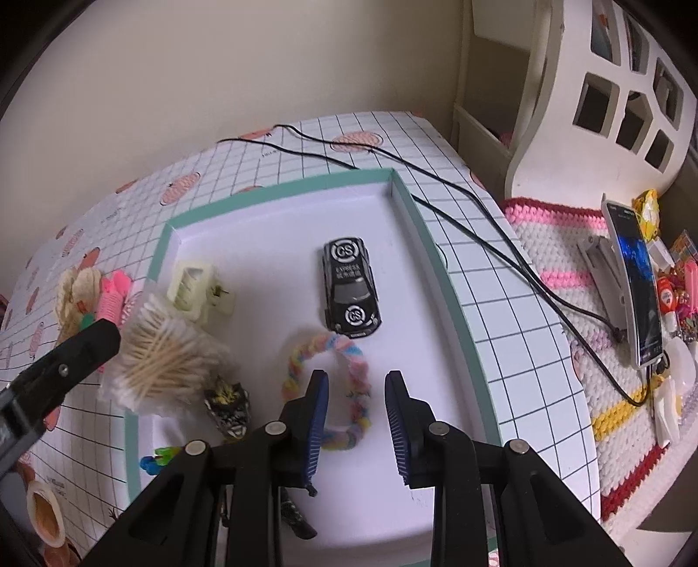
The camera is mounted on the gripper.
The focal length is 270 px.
Input: pixel <256, 363> further than 10 cm from cam
True or false?
Output: True
Input: Nearer to camera: pixel <378, 528>, or pixel <436, 211>?
Output: Pixel <378, 528>
Input: In terms of distance from the camera, by what margin does pixel <366, 210> exceed pixel <321, 290>?
Output: 3.8 cm
Input: I wonder if pixel <479, 335> is further away from the camera than pixel <155, 326>. True or false?
Output: True
Input: Judging from the image, how far is pixel <479, 335> from pixel <366, 210>?
Output: 14.4 cm
Input: Compute the norm of the vector from pixel <436, 211> to pixel <321, 290>.
Output: 13.1 cm
